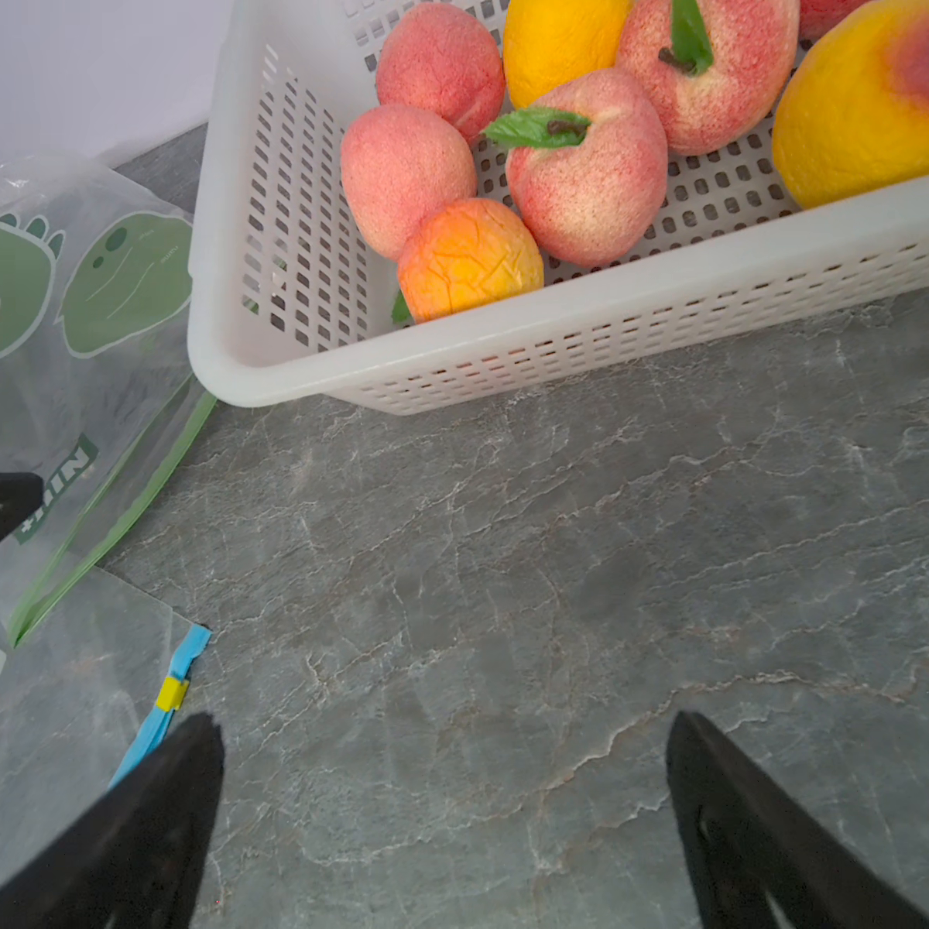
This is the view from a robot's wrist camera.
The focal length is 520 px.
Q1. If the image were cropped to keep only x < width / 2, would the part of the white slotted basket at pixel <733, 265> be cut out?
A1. yes

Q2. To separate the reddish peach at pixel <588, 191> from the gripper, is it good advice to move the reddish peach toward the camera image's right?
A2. yes

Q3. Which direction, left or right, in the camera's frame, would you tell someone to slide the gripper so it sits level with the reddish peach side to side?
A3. right

